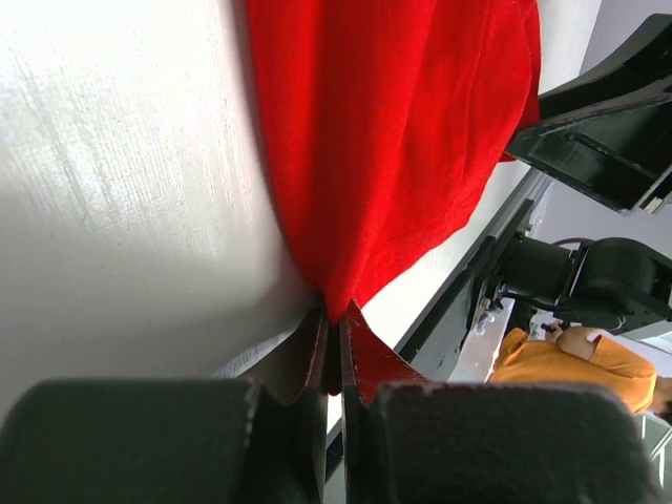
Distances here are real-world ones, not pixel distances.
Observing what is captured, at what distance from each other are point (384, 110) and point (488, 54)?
6.8 centimetres

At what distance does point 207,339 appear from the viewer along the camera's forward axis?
10.3 cm

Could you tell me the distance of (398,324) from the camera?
245 mm

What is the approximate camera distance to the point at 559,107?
9.48 inches

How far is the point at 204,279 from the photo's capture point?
0.096 meters

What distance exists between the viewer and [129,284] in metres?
0.079

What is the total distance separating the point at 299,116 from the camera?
0.329ft

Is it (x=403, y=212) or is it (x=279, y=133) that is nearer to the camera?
(x=279, y=133)

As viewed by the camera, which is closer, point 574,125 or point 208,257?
point 208,257

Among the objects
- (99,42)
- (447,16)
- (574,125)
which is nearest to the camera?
(99,42)

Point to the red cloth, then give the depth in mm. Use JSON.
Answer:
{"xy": [389, 137], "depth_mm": 111}

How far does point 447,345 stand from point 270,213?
0.308 metres

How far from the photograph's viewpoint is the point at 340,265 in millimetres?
130

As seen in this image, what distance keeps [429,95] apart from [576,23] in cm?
39.7

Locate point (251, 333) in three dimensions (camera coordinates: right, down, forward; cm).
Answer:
(-2.5, 2.1, 11.8)

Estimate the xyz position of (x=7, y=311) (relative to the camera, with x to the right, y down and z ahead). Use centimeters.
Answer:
(-5.1, 0.8, 6.3)

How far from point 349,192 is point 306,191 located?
0.012 meters

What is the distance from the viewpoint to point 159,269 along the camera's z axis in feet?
0.275
